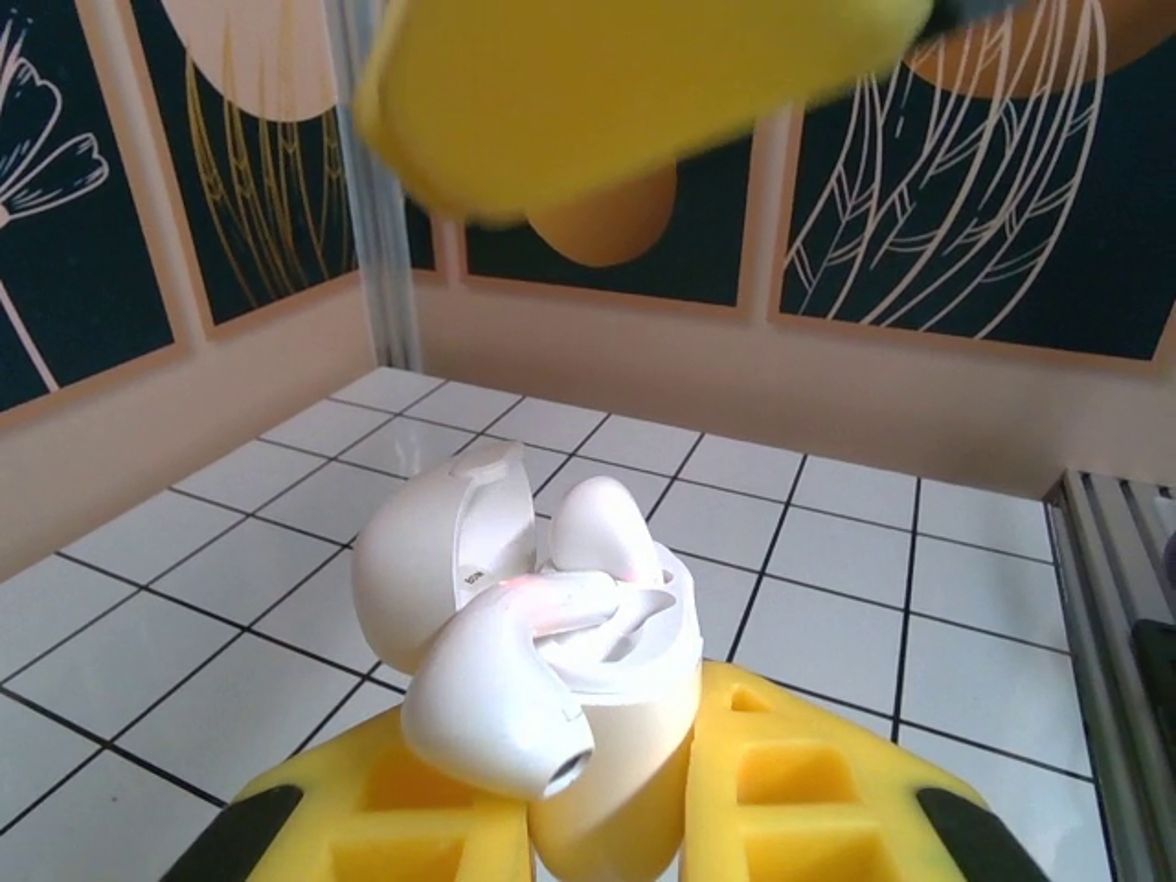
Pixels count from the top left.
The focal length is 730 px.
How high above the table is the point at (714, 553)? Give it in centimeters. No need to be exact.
Measured up from the table, the point at (714, 553) is at 0 cm.
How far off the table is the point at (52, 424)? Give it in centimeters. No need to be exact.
Measured up from the table, the point at (52, 424) is at 9 cm.
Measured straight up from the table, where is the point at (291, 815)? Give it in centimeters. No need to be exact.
Relative to the table, the height of the point at (291, 815) is 29 cm.
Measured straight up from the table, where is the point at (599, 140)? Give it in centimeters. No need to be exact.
Measured up from the table, the point at (599, 140) is at 34 cm.
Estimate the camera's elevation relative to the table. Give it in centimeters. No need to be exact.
The lens's height over the table is 34 cm.
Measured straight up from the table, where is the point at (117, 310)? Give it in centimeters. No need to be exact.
The point at (117, 310) is 15 cm above the table.
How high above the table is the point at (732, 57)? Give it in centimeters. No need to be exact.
Relative to the table, the height of the point at (732, 57) is 34 cm.
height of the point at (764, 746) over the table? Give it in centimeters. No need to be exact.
Relative to the table, the height of the point at (764, 746) is 28 cm.
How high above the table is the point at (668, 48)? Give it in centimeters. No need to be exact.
Relative to the table, the height of the point at (668, 48) is 34 cm.
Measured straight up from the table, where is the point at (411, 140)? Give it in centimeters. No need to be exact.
Measured up from the table, the point at (411, 140) is at 34 cm.
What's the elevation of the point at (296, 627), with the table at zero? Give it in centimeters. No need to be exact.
Relative to the table, the height of the point at (296, 627) is 0 cm.
